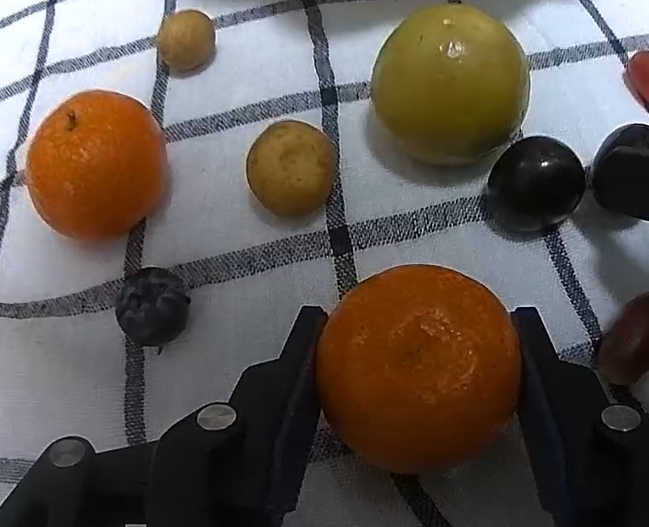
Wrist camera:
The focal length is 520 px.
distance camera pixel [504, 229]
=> 147 mm
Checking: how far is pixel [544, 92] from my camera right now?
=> 167 mm
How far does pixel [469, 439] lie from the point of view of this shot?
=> 93 mm
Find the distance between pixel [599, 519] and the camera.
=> 63 mm
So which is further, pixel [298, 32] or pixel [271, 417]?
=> Pixel [298, 32]
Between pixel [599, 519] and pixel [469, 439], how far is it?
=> 33 mm
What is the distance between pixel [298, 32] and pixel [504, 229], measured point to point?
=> 110 mm
